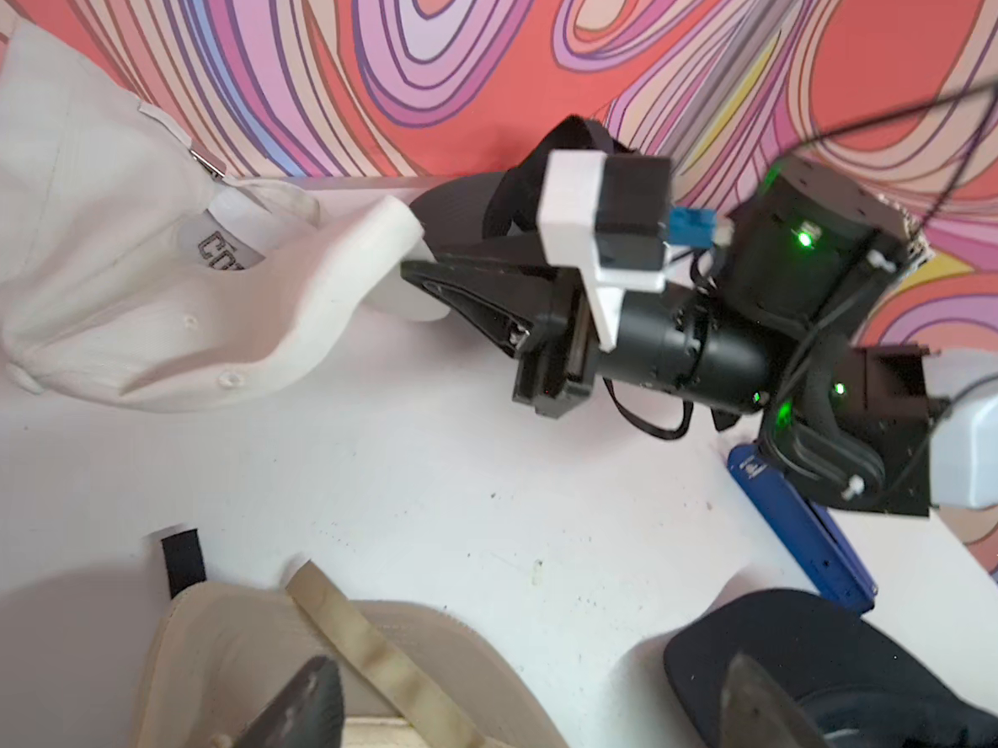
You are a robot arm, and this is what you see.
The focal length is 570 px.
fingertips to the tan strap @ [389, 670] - 7.7 in.
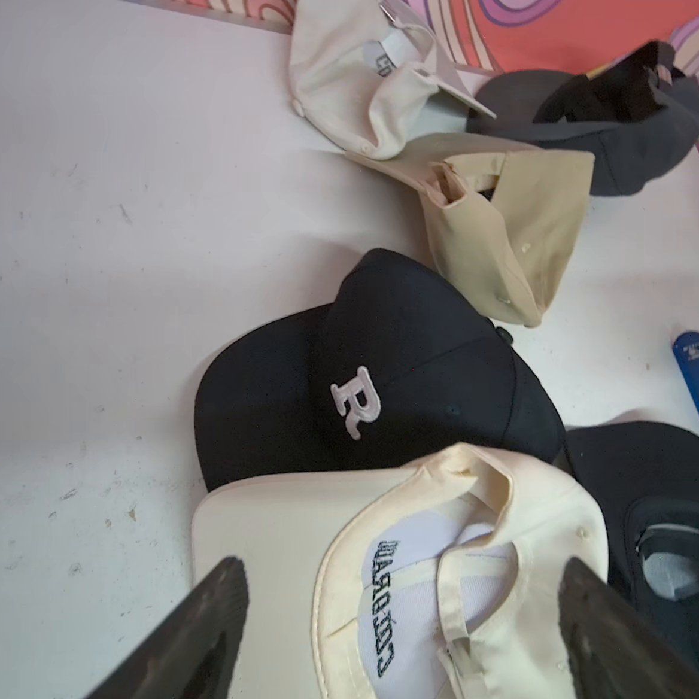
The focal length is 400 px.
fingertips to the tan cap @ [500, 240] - 9.5 in.
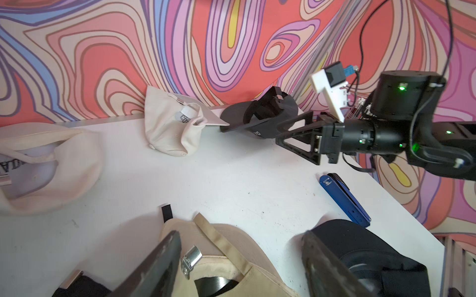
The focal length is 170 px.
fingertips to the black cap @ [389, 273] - 15.7 in.
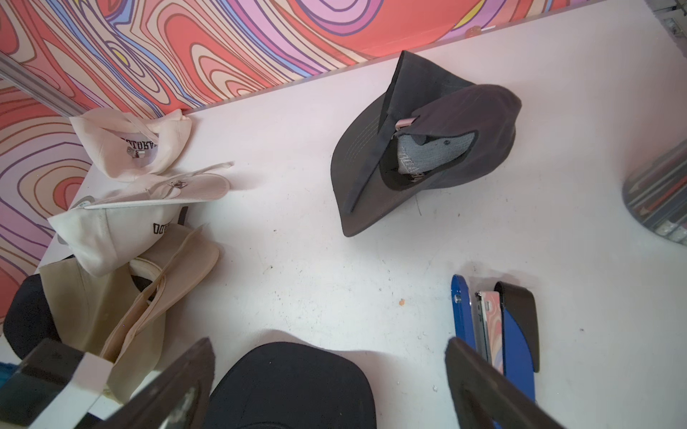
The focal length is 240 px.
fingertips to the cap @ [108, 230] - 14.0 in.
